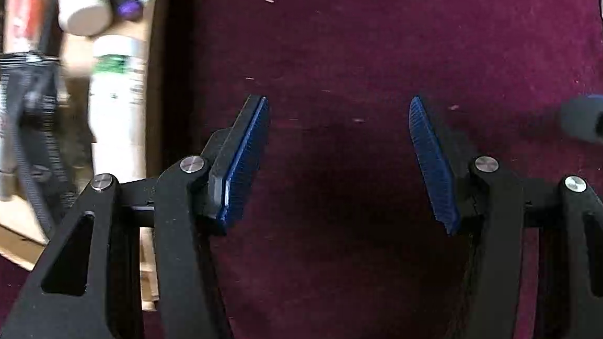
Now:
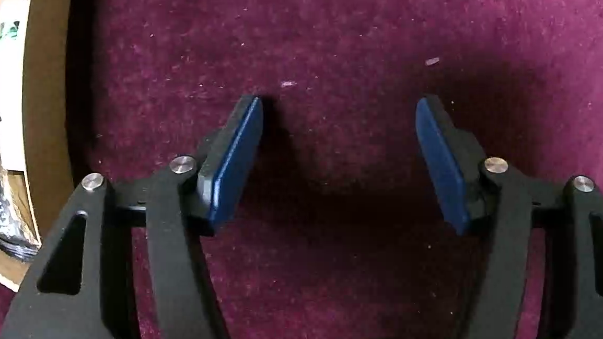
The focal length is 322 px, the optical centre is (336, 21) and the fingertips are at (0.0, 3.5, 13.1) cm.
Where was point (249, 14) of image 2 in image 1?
[329, 69]
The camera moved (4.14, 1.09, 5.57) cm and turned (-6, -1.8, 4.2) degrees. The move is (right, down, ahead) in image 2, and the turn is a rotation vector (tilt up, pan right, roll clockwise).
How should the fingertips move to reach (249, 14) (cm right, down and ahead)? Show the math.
Same point in image 1: (329, 69)
Lens distortion: small
Without the rotation = (329, 69) rotated by (6, 1.8, -4.2) degrees = (341, 35)
Disparity in x = 341 - 249 = 92 px
Pixels from centre = 341 - 336 = 5 px
Depth = (focal length × move right - pixels from centre × move ahead) / disparity = (322 × 4.14 - 5 × 5.57) / 92 = (1333.08 - 27.85) / 92 = 1305.23 / 92 = 14.2 cm
Right of the camera = (x - centre x) × depth / focal length = (249 - 336) × 14.2 / 322 = -3.8 cm
Down from the camera = (y - centre y) × depth / focal length = (14 - 21) × 14.2 / 322 = -0.3 cm
From the fingertips = (right, down, depth) - fingertips = (-3.8, -0.3, 14.2) - (0.0, 3.5, 13.1) = (-3.8, -3.8, 1.1) cm
Between the fingers? no
